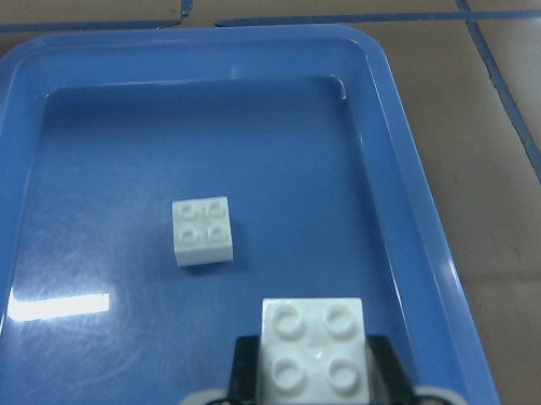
Estimate depth: the spot at x=479, y=170. Roughly is fine.
~34 centimetres

Looking at this photo, what's the depth of the spot at x=179, y=7? Roughly is fine.
~42 centimetres

What's the depth of the spot at x=456, y=194 in this frame? Roughly is fine.
~33 centimetres

What's the distance from my viewpoint to the spot at x=306, y=88? Roughly is fine.
~37 centimetres

the depth at the spot at x=180, y=208? Roughly is fine.
~29 centimetres

How far is the spot at x=8, y=348 from me, looking through this camera? Roughly is fine.
~27 centimetres

